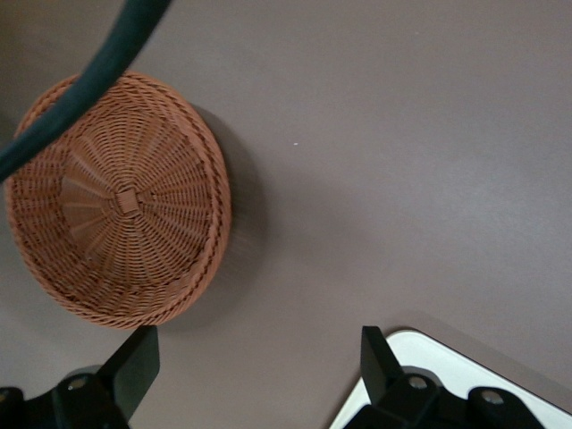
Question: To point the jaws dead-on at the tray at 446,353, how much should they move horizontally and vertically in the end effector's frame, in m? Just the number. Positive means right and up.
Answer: +0.186, -0.128

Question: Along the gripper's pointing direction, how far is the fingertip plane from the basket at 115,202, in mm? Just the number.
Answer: 276

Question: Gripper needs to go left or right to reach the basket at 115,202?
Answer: left

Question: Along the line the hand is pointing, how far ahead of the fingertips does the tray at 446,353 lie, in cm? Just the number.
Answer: 19.3

